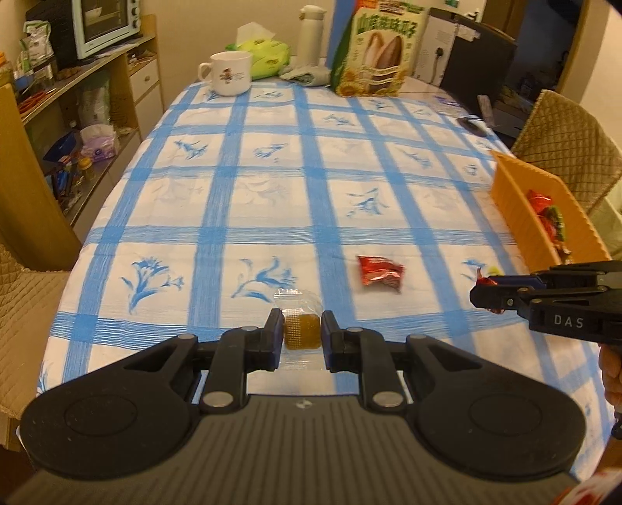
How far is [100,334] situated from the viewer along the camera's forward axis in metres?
0.205

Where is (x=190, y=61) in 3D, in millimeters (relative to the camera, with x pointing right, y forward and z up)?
(-530, 1094, 867)

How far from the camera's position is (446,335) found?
242 millimetres

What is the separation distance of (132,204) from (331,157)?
0.914 feet

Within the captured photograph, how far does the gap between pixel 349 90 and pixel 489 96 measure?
79.7 cm

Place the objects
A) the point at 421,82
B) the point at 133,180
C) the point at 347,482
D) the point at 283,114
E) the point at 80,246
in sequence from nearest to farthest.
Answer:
the point at 347,482 → the point at 133,180 → the point at 283,114 → the point at 80,246 → the point at 421,82

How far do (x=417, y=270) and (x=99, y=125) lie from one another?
1103mm

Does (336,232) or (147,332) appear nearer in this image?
(147,332)

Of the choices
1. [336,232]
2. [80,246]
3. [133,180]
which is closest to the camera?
[336,232]

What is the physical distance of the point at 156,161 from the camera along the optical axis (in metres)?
0.366

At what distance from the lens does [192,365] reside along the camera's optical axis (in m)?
0.084

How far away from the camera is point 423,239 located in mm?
319

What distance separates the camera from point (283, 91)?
560 millimetres

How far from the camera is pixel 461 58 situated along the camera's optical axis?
0.806m

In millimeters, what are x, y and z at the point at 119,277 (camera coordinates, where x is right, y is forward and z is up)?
(-180, 243, -32)

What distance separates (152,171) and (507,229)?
516 mm

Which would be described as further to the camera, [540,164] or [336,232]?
[540,164]

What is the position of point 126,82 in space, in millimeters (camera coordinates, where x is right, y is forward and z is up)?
(-686, 843, 638)

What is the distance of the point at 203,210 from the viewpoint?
0.311 metres

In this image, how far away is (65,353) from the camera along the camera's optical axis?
0.184 metres

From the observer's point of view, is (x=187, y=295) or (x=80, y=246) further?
(x=80, y=246)

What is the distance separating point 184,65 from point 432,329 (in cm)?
144.6

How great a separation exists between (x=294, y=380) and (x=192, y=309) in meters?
0.106
